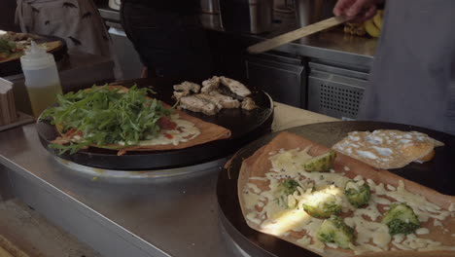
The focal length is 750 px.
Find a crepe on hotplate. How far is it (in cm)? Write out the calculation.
Pixel: (160, 140)
Edge pixels: (44, 115), (228, 130)
Apparent span = √((228 − 44)² + (130 − 115)²) = 185 px
True span ≈ 35.8 cm
Distance from the camera = focal length × true span ÷ apparent span = 750 × 35.8 ÷ 185 = 145.1 cm
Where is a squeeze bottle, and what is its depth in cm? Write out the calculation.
Pixel: (40, 78)
Edge pixels: (33, 41), (44, 109)
Apparent span = √((44 − 33)² + (109 − 41)²) = 69 px
True span ≈ 15.1 cm
Distance from the camera = focal length × true span ÷ apparent span = 750 × 15.1 ÷ 69 = 164.1 cm
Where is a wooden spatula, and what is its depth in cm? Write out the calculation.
Pixel: (296, 34)
Edge pixels: (248, 52), (348, 18)
Apparent span = √((348 − 248)² + (52 − 18)²) = 106 px
True span ≈ 23.0 cm
Distance from the camera = focal length × true span ÷ apparent span = 750 × 23.0 ÷ 106 = 162.7 cm
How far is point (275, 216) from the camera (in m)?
1.184
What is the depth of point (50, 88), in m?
1.659
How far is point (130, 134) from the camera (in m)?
1.417
